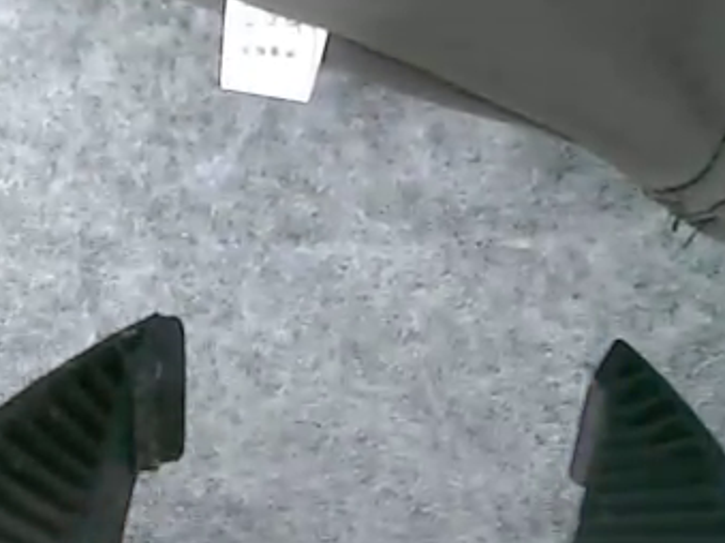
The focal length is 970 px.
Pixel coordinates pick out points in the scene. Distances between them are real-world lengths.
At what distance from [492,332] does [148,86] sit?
8.2 centimetres

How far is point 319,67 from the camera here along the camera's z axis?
16.3 centimetres

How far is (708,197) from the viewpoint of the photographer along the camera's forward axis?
0.168 meters

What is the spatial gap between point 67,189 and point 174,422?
0.066 m

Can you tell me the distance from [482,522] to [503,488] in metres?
0.011

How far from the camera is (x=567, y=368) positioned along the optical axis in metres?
0.202

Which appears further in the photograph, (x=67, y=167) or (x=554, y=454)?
(x=554, y=454)

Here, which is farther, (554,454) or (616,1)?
(554,454)

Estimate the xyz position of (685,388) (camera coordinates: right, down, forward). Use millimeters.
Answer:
(63, 22, 206)

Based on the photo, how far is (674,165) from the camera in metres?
0.165

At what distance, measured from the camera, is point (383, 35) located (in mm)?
152

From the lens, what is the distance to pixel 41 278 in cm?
18.2

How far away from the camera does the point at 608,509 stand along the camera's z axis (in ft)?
0.334

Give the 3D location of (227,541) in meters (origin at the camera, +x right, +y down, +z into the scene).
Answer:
(-0.031, 0.061, 0.224)

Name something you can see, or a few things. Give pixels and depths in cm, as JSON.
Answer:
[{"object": "small white label", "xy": [272, 48], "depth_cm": 14.9}]

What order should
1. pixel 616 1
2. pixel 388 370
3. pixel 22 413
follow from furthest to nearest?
pixel 388 370 → pixel 616 1 → pixel 22 413

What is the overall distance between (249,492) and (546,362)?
0.227ft

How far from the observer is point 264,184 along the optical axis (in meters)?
0.174
